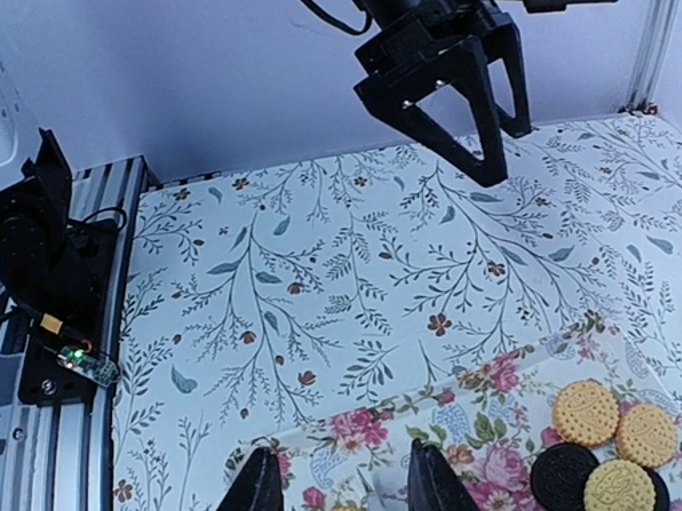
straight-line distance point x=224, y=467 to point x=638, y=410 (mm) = 275
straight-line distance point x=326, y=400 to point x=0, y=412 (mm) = 266
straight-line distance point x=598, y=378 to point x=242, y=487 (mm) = 292
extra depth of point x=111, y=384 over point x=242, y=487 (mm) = 227
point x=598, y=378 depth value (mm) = 283
